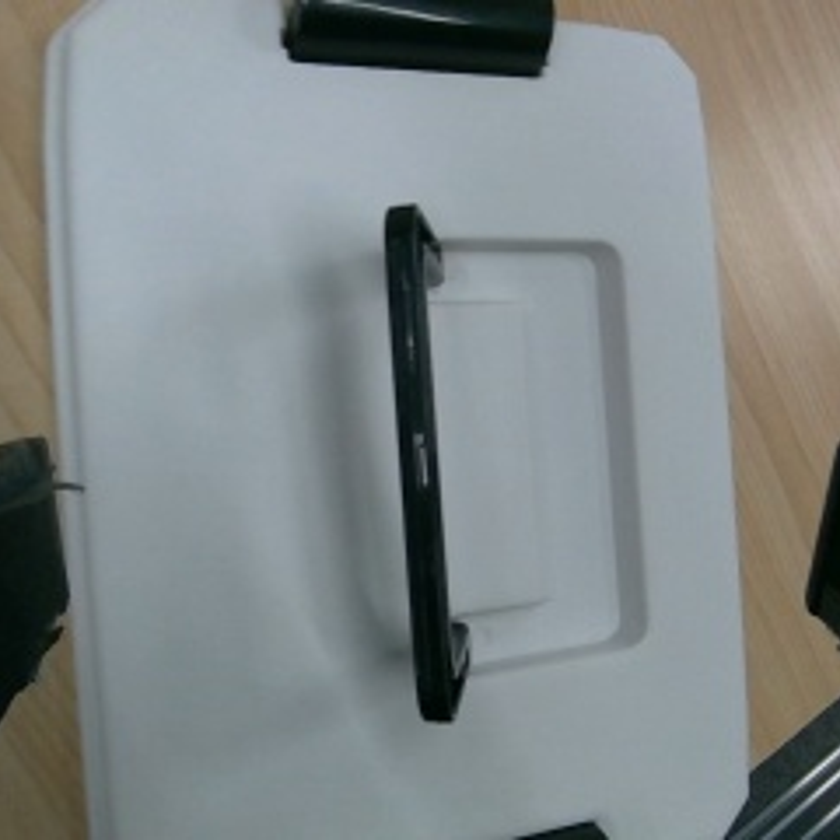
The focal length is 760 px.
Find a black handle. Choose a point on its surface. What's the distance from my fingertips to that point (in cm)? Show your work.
Where the fingertips would meet: pixel (433, 463), depth ≈ 11.2 cm
Black handle: pixel (414, 250), depth ≈ 15.0 cm
Forward = object depth − fingertip depth = 15.0 − 11.2 = 3.8 cm
Right of the fingertips ≈ -0.1 cm
Down from the fingertips ≈ -4.0 cm
Straight-line distance = √(forward² + right² + down²) = √(3.8² + (-0.1)² + (-4.0)²) = 5.5 cm
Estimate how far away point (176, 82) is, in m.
0.175
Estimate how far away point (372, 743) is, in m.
0.182
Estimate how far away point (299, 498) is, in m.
0.180
